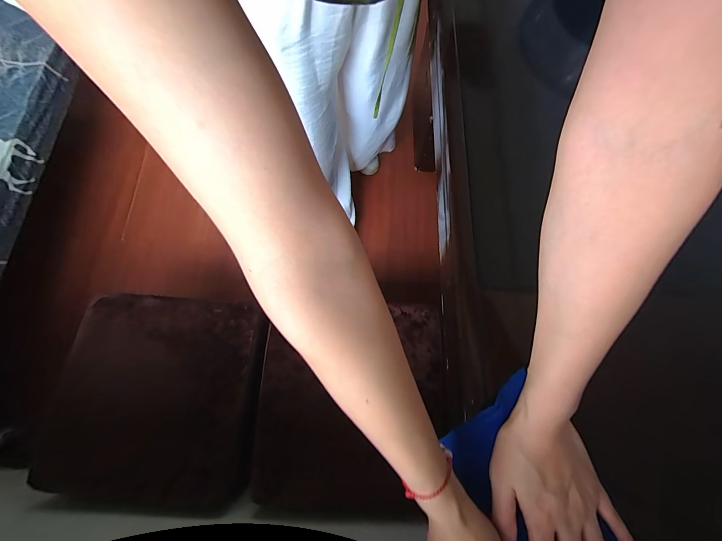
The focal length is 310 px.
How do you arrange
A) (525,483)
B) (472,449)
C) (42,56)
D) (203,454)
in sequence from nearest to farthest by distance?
(525,483) → (472,449) → (203,454) → (42,56)

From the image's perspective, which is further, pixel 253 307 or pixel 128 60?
pixel 253 307

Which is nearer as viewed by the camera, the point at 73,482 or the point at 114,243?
the point at 73,482

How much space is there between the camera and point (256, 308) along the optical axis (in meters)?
0.725

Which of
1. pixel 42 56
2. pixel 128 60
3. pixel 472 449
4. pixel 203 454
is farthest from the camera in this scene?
pixel 42 56

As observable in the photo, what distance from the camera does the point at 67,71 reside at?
1.002 m

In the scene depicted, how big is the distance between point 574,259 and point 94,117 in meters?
1.491

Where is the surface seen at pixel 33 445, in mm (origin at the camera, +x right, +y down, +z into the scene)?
(-913, 487, 850)

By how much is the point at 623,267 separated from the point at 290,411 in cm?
62.2

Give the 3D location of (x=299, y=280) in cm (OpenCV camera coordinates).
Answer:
(-3.7, 0.6, 18.5)

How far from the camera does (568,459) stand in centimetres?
27.7

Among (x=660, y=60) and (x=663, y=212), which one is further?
(x=663, y=212)

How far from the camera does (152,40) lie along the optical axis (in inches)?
4.91

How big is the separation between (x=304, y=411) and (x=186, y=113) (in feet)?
2.067

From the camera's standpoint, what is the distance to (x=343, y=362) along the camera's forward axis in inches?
8.02

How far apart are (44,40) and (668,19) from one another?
157.4 centimetres

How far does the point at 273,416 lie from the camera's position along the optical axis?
635 mm

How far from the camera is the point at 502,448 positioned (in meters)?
0.286

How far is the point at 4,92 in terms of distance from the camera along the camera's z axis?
0.899 meters

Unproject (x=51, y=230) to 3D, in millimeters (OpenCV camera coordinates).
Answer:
(-969, -127, 957)

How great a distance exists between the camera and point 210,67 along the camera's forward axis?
135mm

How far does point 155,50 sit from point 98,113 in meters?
1.366

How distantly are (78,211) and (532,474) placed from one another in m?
1.382
